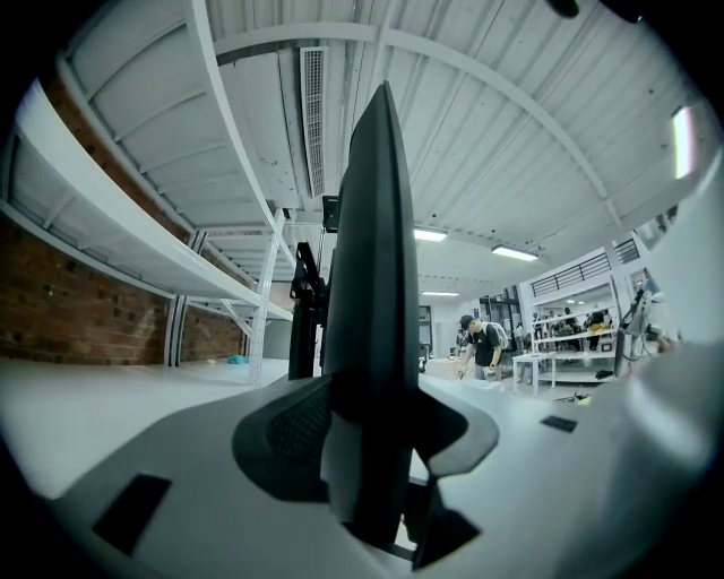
### Quick sanity check: the point at <519, 299> more than 33 ft out from the camera? Reply YES or NO.
NO

### distance from camera to the point at <490, 245> in feet? A rough figure will do. Tell me briefly.
About 8 ft from the camera.

### the depth at the point at <451, 191> in feet? A rough figure will do. Tell me briefly.
6 ft.

### Work out how far the point at <424, 308> is from the camera's viewpoint. Use feet. A rough figure will do. Tell me briefly.
Somewhere near 19 ft.

